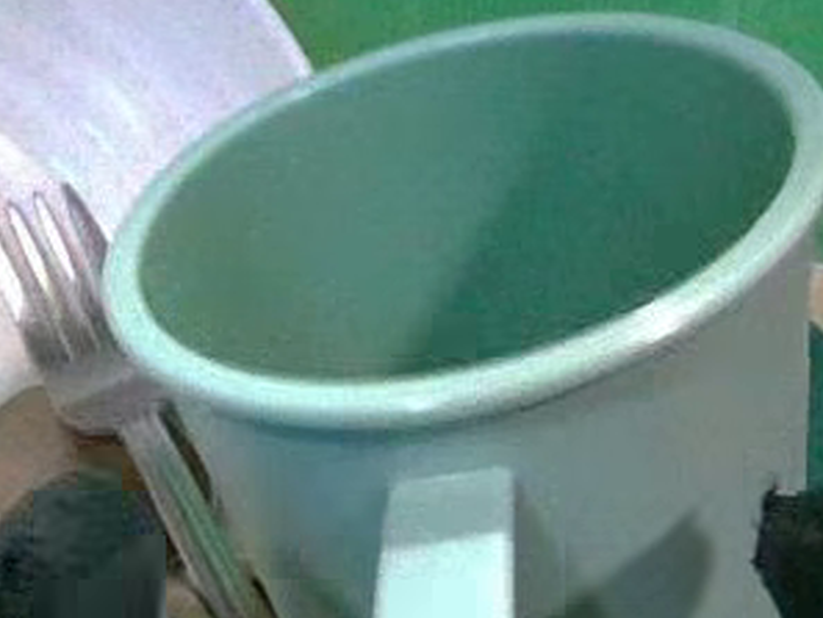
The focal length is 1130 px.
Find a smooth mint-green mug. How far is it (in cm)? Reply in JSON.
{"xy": [464, 306], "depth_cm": 17.6}
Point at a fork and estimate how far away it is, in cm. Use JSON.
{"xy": [45, 259], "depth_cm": 20.7}
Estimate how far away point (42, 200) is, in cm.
20.9
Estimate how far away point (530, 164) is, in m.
0.17
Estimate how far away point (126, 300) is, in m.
0.13
